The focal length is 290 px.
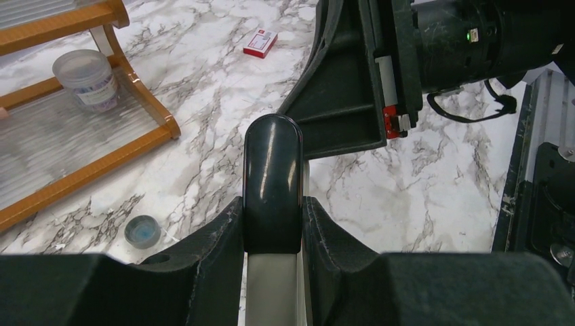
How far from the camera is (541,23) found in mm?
168

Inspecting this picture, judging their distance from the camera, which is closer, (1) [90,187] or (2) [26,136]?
(1) [90,187]

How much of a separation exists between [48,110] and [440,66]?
47.1 centimetres

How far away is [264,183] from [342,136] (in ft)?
0.231

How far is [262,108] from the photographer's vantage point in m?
0.438

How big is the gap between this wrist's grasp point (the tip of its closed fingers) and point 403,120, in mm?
85

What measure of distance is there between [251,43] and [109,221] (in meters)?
0.358

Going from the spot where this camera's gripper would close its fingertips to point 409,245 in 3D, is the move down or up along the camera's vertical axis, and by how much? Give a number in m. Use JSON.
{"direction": "down", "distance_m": 0.072}

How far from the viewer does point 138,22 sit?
0.532m

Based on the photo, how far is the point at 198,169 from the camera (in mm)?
368

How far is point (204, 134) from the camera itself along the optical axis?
39.9 centimetres

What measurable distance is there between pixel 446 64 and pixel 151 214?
31.5 centimetres

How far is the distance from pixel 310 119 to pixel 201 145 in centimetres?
25.0

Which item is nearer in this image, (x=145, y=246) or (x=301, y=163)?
(x=301, y=163)

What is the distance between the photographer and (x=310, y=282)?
9.5cm

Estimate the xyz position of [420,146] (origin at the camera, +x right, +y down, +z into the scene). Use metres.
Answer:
(0.189, -0.029, 0.425)

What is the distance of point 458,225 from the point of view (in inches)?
14.08

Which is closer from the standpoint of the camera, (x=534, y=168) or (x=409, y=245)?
(x=409, y=245)

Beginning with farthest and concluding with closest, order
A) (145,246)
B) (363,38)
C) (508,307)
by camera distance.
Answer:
(145,246) → (363,38) → (508,307)

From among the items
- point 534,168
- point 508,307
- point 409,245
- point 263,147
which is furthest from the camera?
point 534,168

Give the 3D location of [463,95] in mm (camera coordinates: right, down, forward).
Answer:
(298, -122, 501)

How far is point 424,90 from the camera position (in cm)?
18.1

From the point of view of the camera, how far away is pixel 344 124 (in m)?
0.177

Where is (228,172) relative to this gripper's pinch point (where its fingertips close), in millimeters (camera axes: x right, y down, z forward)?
(-71, -12, 220)

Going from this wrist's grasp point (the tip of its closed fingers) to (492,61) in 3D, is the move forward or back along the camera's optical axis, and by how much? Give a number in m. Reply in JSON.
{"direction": "forward", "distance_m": 0.026}

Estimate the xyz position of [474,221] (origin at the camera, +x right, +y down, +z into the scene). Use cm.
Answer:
(23.0, 6.9, 36.2)

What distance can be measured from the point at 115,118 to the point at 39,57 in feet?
0.629
